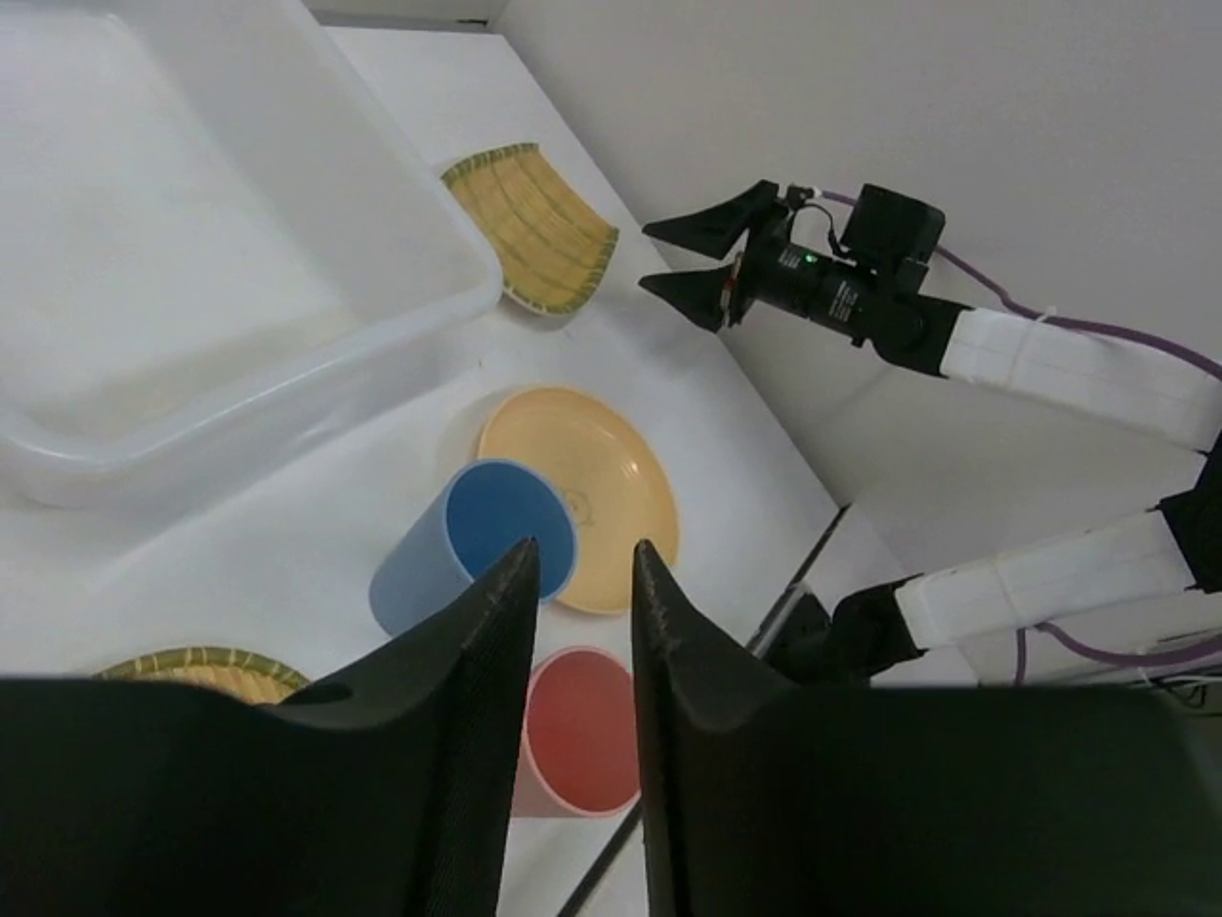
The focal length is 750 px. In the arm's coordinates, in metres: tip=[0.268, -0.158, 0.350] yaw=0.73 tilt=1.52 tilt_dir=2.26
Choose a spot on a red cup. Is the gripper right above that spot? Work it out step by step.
Red cup: pixel (579, 772)
Going straight down, the gripper lands at: (191, 812)
Offset right in the picture ≈ 0.187 m
Offset up in the picture ≈ 0.035 m
Picture right, in the arm's axes = (cos(yaw), sin(yaw)) = (cos(0.73), sin(0.73)) = (0.745, 0.667)
Picture up, in the arm's axes = (-sin(yaw), cos(yaw)) = (-0.667, 0.745)
Move = offset right * picture right + offset up * picture up = 0.187 * (0.745, 0.667) + 0.035 * (-0.667, 0.745) = (0.116, 0.151) m
New position = tip + move = (0.268, -0.158) + (0.116, 0.151) = (0.384, -0.007) m
Length of the move = sqrt(0.116^2 + 0.151^2) = 0.190 m
Lined up (within 0.02 m)? 0.190 >= 0.02, so no
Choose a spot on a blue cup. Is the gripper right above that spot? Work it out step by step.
Blue cup: pixel (493, 505)
Going straight down, the gripper lands at: (191, 812)
Offset right in the picture ≈ 0.099 m
Offset up in the picture ≈ 0.172 m
Picture right, in the arm's axes = (cos(yaw), sin(yaw)) = (cos(0.73), sin(0.73)) = (0.745, 0.667)
Picture up, in the arm's axes = (-sin(yaw), cos(yaw)) = (-0.667, 0.745)
Move = offset right * picture right + offset up * picture up = 0.099 * (0.745, 0.667) + 0.172 * (-0.667, 0.745) = (-0.041, 0.194) m
New position = tip + move = (0.268, -0.158) + (-0.041, 0.194) = (0.227, 0.036) m
Length of the move = sqrt((-0.041)^2 + 0.194^2) = 0.198 m
Lined up (within 0.02 m)? 0.198 >= 0.02, so no
